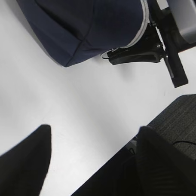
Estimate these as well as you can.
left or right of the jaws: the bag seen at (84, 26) Left
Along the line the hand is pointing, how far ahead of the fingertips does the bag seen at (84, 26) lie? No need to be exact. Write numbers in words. Thirteen centimetres
